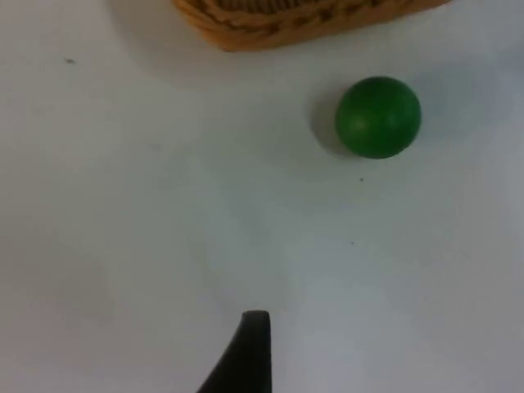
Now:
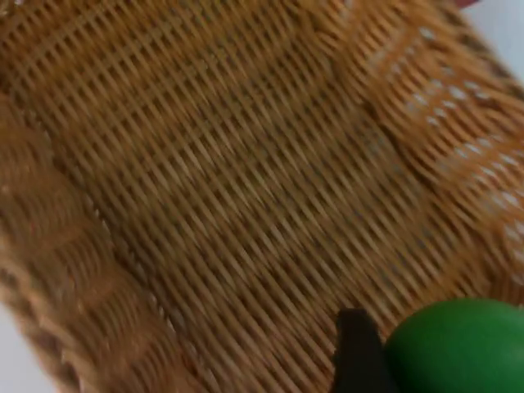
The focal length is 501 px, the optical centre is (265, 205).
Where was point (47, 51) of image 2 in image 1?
out of view
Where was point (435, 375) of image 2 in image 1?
moved
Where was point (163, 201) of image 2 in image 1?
out of view
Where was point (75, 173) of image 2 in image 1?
out of view
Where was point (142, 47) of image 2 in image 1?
out of view
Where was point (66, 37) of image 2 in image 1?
out of view
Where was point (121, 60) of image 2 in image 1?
out of view
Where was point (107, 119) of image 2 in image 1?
out of view
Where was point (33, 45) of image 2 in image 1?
out of view
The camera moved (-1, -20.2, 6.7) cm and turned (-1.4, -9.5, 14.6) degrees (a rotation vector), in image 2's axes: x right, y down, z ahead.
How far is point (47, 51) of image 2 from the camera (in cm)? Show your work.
In image 1: out of view, so can't triangulate
Depth ≈ 22.9 cm
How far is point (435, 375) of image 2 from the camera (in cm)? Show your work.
In image 1: it moved, so can't triangulate
Depth ≈ 9.5 cm
